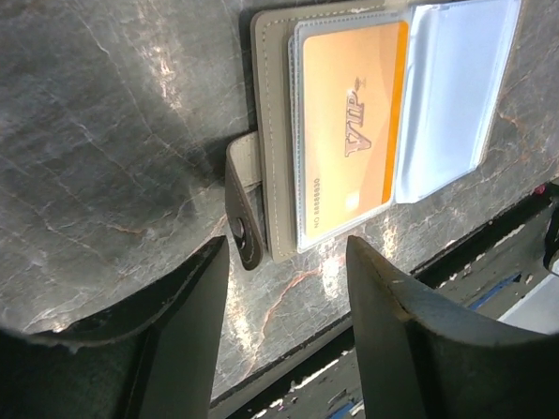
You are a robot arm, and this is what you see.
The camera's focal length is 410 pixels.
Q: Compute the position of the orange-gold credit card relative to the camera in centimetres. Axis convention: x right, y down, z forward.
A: 2.3, -5.2, 15.4
